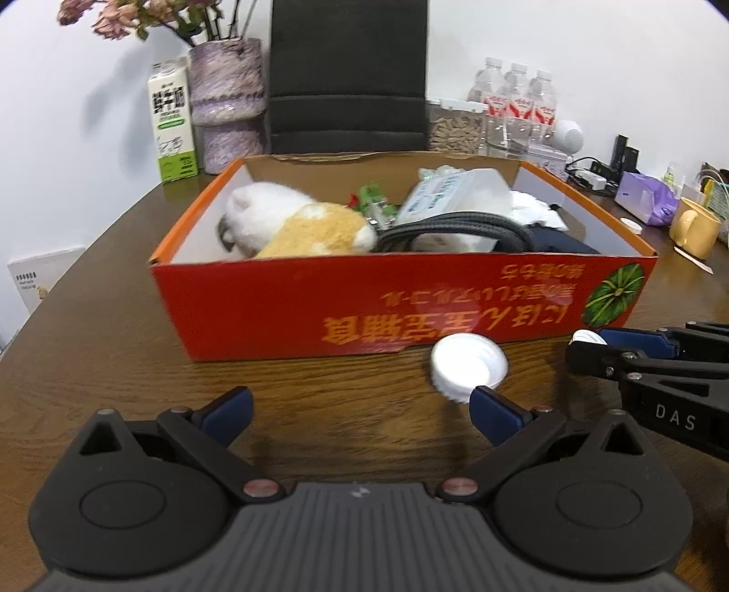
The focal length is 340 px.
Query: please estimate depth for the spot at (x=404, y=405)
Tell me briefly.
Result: The camera is 6.9 inches from the spot at (x=404, y=405).
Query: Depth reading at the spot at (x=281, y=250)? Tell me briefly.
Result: The camera is 7.5 inches from the spot at (x=281, y=250).
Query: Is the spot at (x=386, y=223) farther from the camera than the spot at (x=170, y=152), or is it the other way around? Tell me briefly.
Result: Looks like the spot at (x=170, y=152).
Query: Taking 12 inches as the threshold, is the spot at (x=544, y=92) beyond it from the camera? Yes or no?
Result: Yes.
